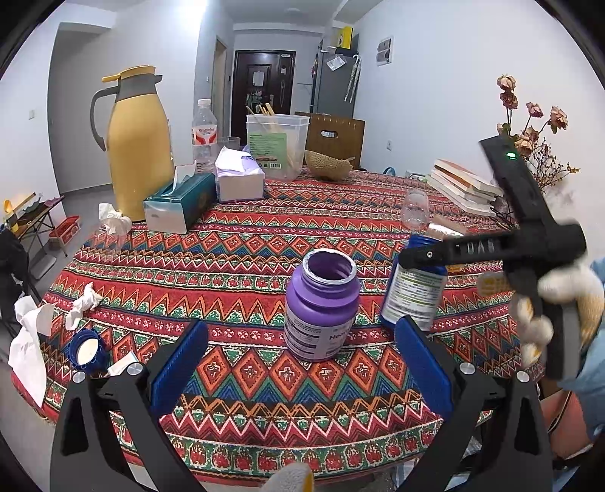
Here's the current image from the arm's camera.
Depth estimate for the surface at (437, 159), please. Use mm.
The camera is 752mm from the surface at (437, 159).
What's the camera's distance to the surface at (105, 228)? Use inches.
Looks like 13.3in.
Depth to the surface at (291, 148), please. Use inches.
The camera is 22.6in from the surface at (291, 148).
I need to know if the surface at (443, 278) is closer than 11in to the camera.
yes
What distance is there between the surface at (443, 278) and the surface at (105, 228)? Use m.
It's about 0.547m.
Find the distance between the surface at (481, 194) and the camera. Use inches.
23.9in or so.
